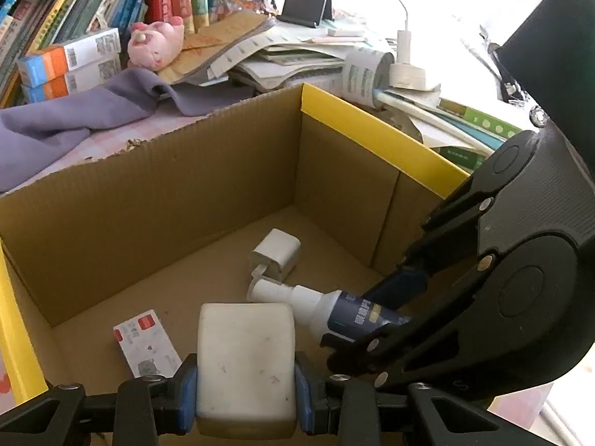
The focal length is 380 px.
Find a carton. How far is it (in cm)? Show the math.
Pixel: (146, 345)
Endpoints: (126, 360), (169, 338)
Apparent span = sqrt((169 - 126)**2 + (360 - 338)**2) = 48 px
True span ~ 3.1 cm
Depth = focal length * true span / apparent span = 380 * 3.1 / 48 = 24.5 cm
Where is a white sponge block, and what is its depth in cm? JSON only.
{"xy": [245, 366], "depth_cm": 13.5}
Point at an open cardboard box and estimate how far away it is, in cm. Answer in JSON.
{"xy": [146, 204], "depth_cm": 24.3}
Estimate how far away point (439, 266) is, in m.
0.182
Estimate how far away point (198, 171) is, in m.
0.254
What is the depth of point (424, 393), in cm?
8.6
